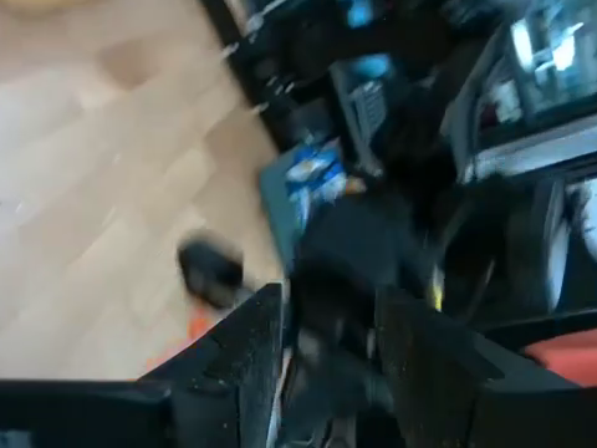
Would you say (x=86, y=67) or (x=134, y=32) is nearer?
(x=86, y=67)

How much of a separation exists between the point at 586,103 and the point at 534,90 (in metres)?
0.382

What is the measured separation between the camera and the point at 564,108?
321.0 cm

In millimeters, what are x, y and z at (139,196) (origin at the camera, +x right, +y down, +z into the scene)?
(-167, -29, 418)

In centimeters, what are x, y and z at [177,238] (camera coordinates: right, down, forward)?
(-13.8, 1.6, 45.3)

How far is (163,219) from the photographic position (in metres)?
0.440

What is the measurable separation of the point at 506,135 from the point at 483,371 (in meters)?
3.798

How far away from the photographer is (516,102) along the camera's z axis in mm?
3323

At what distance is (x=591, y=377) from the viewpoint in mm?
2133

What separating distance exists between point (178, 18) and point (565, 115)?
352.8 centimetres

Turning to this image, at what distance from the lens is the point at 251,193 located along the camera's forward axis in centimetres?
63.9

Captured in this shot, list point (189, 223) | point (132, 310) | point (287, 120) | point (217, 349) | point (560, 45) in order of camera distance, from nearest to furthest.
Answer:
point (217, 349), point (132, 310), point (189, 223), point (287, 120), point (560, 45)

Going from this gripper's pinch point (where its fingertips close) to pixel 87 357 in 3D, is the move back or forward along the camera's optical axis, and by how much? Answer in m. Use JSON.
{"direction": "forward", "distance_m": 0.207}

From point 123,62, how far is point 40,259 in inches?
10.04

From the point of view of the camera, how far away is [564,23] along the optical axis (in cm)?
314.1

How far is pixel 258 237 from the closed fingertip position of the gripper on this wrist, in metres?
0.518

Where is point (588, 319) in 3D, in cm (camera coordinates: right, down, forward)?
(187.5, 61.6, 261.2)

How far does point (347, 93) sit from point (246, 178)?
0.616 metres

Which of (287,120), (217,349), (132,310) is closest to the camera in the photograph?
(217,349)

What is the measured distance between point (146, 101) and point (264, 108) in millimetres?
299

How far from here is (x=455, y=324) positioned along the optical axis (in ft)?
0.262

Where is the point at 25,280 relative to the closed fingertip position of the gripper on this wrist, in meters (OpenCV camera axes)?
(-0.209, 0.021, 0.179)

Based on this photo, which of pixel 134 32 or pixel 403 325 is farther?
pixel 134 32

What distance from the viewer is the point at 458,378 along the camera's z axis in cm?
6.3

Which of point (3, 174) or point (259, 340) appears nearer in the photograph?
point (259, 340)

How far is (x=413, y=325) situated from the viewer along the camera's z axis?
0.262 ft

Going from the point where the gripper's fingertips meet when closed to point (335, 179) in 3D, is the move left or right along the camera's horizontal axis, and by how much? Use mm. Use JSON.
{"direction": "right", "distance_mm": 52}
